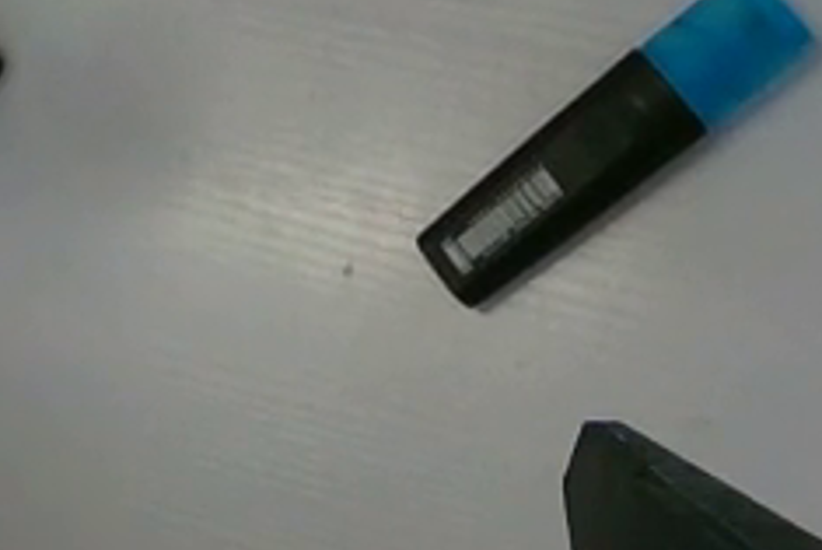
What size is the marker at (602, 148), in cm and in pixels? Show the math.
True size ≈ 10.4 cm
Endpoints: (439, 276), (787, 5)
Size in pixels = √((787 - 439)² + (276 - 5)²) = 441 px
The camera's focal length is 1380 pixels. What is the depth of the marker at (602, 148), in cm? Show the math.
Distance = focal length · true size / size in pixels = 1380 · 10.4 / 441 = 32.5 cm
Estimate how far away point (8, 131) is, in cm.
42.2
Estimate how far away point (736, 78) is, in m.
0.322
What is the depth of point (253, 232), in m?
0.384
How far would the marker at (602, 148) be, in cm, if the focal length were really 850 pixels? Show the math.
Distance = focal length · true size / size in pixels = 850 · 10.4 / 441 = 20.0 cm
